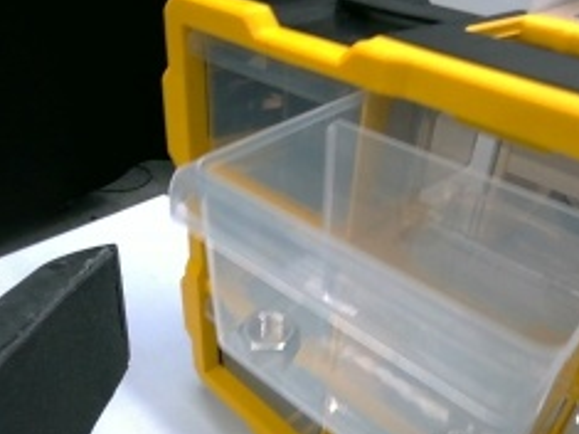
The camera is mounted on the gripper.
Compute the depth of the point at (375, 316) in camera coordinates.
0.122m
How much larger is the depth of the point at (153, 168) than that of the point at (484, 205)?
1.809m
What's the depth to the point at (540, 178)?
0.188m
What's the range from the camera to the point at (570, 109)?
0.167m
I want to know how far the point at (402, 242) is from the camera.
0.217m
